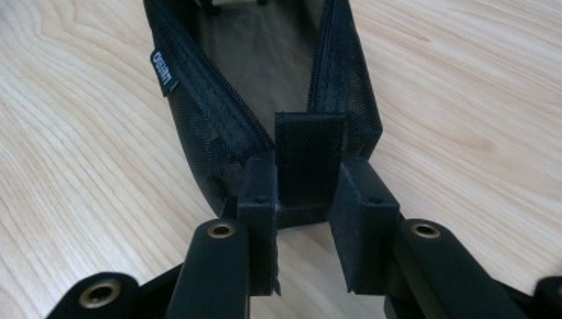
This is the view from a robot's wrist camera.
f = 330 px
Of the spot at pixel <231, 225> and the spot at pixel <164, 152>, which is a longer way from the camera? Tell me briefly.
Probably the spot at pixel <164, 152>.

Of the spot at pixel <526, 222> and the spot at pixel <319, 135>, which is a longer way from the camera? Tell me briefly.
Probably the spot at pixel <526, 222>.

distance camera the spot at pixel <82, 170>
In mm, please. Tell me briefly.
Looks like 176 millimetres.

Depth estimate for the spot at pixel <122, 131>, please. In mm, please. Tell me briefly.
192 millimetres.

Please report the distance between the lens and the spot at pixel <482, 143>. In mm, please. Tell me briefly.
It's about 184 millimetres away.

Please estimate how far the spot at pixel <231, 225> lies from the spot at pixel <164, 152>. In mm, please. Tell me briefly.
124 millimetres

